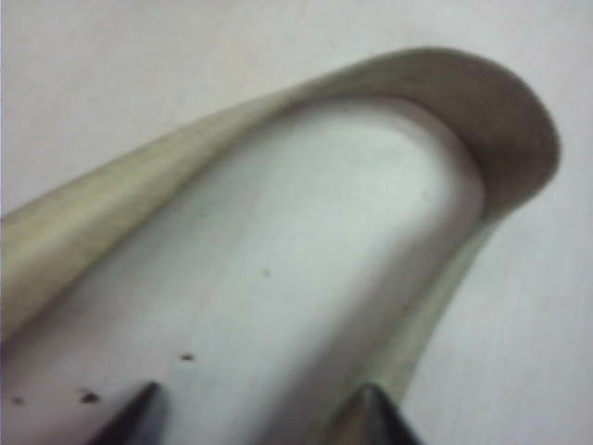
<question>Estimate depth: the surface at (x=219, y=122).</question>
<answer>9.2 cm.</answer>
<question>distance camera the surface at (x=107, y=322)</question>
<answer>9.1 cm.</answer>
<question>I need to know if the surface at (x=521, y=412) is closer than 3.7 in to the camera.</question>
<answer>Nope.</answer>
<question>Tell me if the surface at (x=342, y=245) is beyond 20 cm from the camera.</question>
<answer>Nope.</answer>
